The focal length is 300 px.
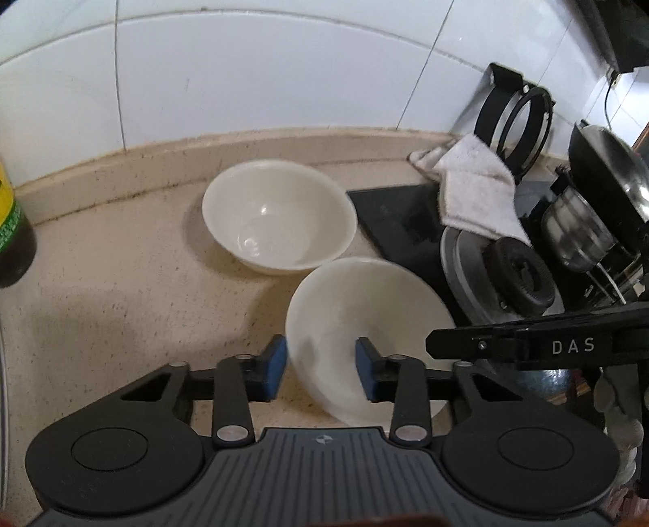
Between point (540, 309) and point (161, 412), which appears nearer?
point (161, 412)

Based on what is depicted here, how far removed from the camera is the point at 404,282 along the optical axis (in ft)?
0.68

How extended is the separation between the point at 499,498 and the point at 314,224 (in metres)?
0.24

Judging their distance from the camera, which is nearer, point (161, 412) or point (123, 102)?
point (161, 412)

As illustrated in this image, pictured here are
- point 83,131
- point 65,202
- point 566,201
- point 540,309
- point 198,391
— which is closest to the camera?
point 198,391

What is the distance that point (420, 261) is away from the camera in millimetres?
278

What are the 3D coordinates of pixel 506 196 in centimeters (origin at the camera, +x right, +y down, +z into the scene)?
(26.9, -11.1, 37.1)

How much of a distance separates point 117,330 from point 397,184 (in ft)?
1.10

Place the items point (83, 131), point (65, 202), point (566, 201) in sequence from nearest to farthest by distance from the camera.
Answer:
point (83, 131)
point (65, 202)
point (566, 201)

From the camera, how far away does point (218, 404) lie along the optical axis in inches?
2.77

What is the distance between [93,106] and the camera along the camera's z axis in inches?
6.66

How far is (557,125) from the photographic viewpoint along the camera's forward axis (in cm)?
54.7

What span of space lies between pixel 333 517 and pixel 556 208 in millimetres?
455

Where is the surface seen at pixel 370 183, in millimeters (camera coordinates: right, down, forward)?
(57, -104, 342)

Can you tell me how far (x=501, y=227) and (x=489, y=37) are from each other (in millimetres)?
270

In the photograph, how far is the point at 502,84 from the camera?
12.64 inches

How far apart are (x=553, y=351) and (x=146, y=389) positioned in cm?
15.2

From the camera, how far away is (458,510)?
36 mm

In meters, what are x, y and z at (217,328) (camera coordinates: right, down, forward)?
(-0.073, 0.039, 0.201)

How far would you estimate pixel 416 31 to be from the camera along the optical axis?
0.24 metres

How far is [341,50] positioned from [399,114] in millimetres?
136

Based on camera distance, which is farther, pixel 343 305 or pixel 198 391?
pixel 343 305

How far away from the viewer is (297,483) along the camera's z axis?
4.4 centimetres
